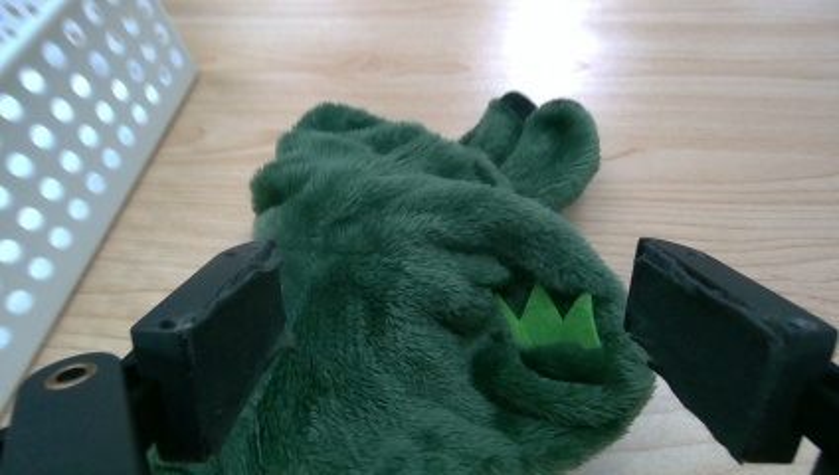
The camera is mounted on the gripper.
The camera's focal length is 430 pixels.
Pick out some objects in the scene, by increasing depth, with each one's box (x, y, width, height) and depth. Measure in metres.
1. green plush toy: [154, 93, 499, 380]; 0.134 m
2. white perforated basket: [0, 0, 196, 408]; 0.190 m

